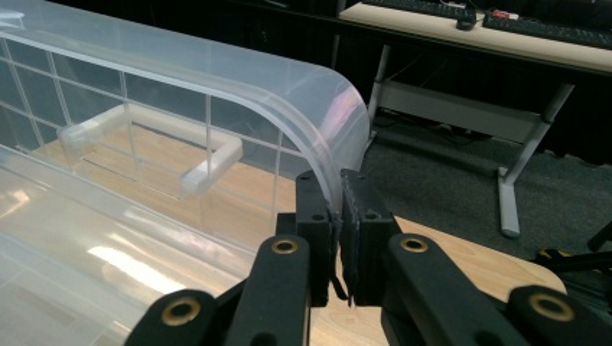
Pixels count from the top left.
Camera-to-point at (534, 123) range?
A) 0.8 metres B) 2.6 metres C) 1.4 metres D) 4.7 metres
C
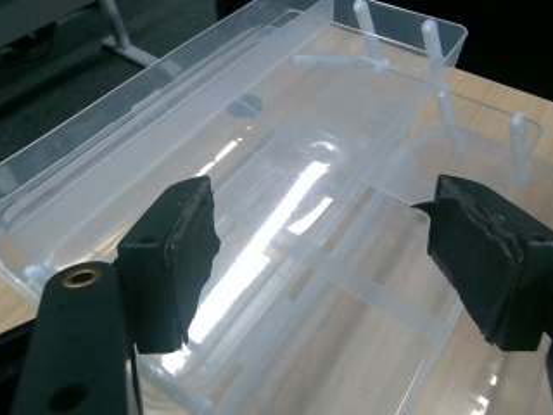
Camera-to-point at (203, 379) range?
A) 0.5 metres B) 0.3 metres C) 0.7 metres D) 1.0 metres
B
